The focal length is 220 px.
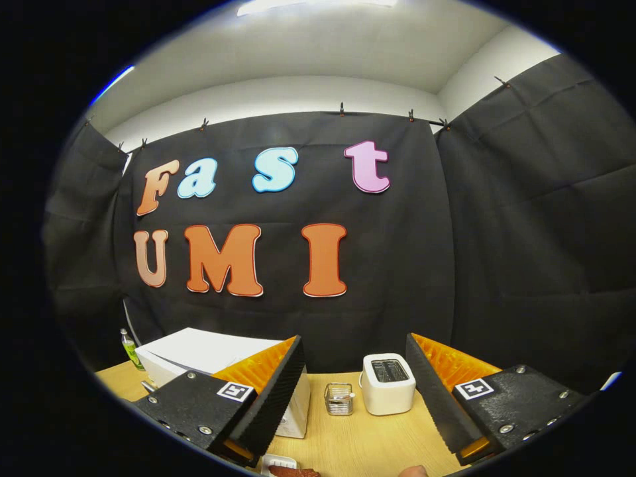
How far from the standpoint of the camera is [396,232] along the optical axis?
30.03 inches

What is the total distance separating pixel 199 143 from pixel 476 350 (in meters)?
1.610

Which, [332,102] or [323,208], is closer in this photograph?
[323,208]

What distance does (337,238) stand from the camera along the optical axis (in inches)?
29.88

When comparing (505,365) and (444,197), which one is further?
(444,197)

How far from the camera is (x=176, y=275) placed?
0.751 meters

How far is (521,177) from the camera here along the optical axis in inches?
17.22

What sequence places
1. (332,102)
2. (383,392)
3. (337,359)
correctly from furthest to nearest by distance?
(332,102), (337,359), (383,392)

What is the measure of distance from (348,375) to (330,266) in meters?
0.473

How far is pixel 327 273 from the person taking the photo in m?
0.742

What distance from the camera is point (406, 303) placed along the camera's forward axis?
718 mm

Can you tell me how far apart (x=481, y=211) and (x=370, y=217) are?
17.78 inches

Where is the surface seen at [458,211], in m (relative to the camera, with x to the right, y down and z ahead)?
(0.591, -0.137, 0.752)

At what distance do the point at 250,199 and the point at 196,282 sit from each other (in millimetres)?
437

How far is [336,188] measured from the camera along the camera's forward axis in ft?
2.584

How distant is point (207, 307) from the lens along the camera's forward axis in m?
0.731

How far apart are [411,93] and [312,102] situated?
1014 mm

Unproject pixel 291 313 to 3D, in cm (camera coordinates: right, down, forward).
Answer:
(-10.6, 30.7, 72.3)

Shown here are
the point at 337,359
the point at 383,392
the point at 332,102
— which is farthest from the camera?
the point at 332,102

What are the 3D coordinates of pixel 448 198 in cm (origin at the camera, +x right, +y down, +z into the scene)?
(57.8, -21.3, 80.5)

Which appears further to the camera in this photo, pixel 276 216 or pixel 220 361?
pixel 276 216

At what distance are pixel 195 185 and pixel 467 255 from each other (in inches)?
47.23

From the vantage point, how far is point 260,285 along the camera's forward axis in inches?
29.06
